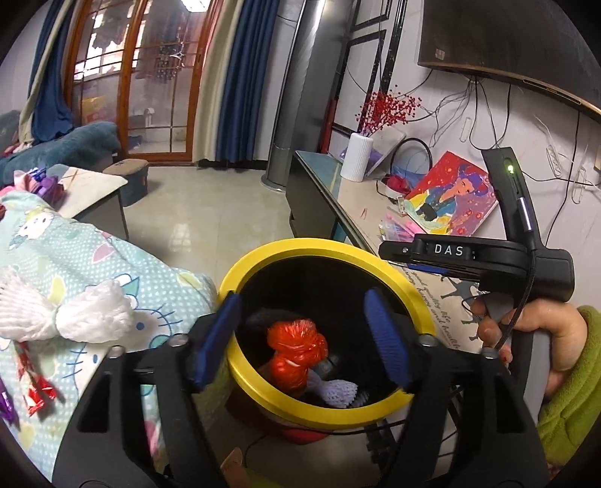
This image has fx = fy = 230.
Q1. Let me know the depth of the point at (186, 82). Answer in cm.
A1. 155.7

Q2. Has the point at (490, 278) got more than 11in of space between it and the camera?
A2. no

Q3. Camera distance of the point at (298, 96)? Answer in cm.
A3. 136.9

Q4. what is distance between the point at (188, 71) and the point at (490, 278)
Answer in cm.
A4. 236.9

